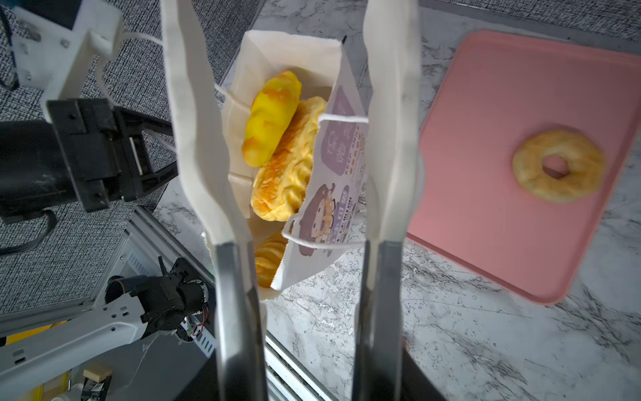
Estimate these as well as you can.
**Question:** From the point of view of a person staring straight into this camera, is the pink tray at (486,226) toward their right or left?
**Answer:** left

**Question:** Would the pink tray at (486,226) get closer to the centre if the camera's view shifted right?
**Answer:** yes

